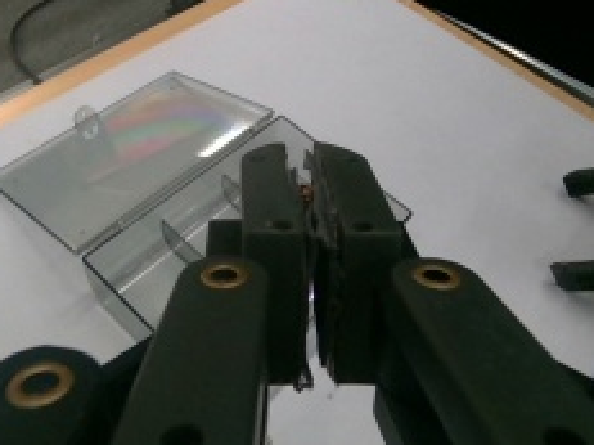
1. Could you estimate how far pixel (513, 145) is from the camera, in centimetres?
51.3
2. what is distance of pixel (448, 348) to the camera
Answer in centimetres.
6.4
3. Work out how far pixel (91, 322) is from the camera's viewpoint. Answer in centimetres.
35.2
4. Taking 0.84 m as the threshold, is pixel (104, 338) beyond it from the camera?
no
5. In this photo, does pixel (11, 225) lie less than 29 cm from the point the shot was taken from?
no
